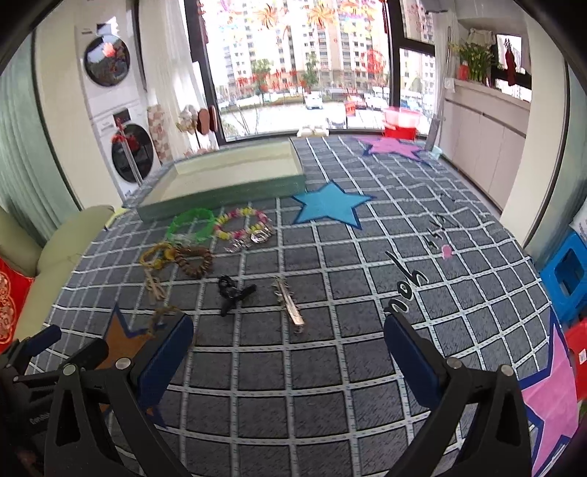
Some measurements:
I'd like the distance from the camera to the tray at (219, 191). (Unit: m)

The tray at (219, 191) sits about 0.317 m away.

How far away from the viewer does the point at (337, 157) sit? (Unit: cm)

Around 43.8 cm.

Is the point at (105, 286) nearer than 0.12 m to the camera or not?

nope

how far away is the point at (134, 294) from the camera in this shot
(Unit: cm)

Close to 22.6 cm.

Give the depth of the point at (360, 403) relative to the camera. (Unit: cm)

About 13.0 cm.

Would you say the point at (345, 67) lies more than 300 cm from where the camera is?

nope

